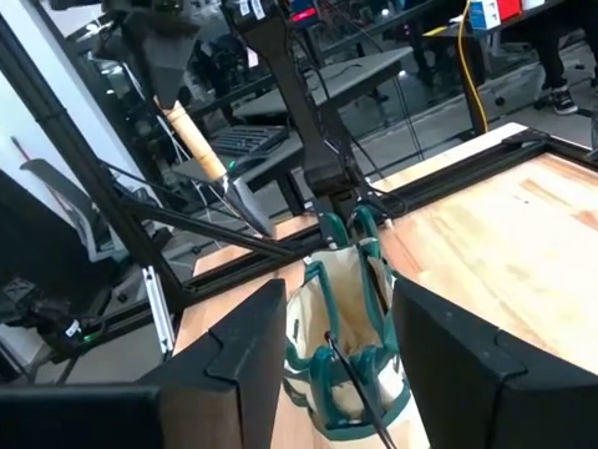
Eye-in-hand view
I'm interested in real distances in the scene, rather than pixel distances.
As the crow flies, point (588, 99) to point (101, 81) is 12 feet.
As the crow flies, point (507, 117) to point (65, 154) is 10 feet.
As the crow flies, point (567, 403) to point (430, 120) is 12 feet.
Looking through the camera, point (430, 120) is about 12 feet away.
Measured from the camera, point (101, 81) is 11 feet away.
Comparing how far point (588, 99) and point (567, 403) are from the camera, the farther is point (588, 99).
